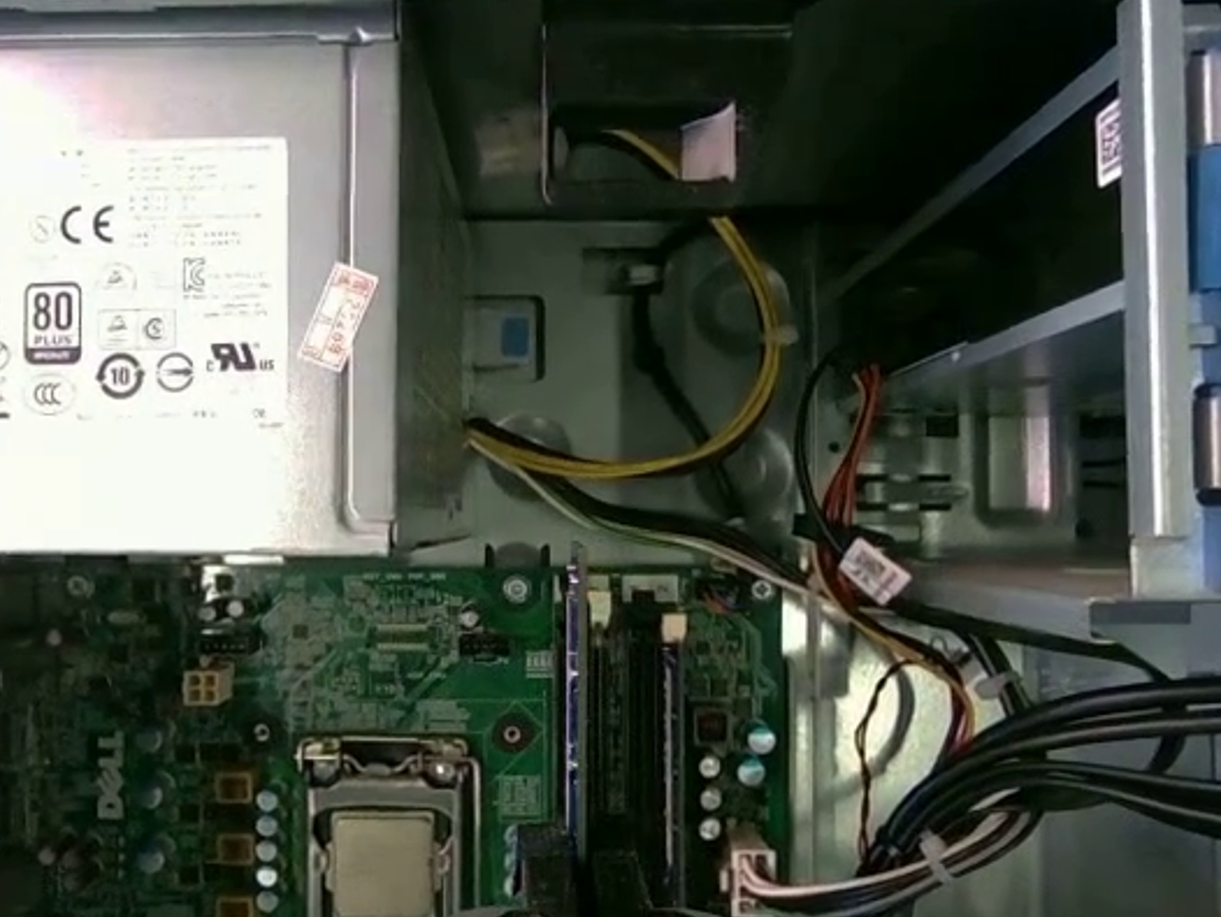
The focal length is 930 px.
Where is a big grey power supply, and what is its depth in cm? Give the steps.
Pixel: (66, 284)
Edge pixels: (125, 17), (125, 551)
Apparent size = 551 - 17 = 534 px
Real size ≈ 7.9 cm
Distance from the camera = focal length × real size / apparent size = 930 × 7.9 / 534 = 13.8 cm
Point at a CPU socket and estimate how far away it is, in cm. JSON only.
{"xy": [384, 827], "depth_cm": 26.8}
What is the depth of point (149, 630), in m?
0.276
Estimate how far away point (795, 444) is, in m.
0.274
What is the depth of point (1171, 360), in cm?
12.5
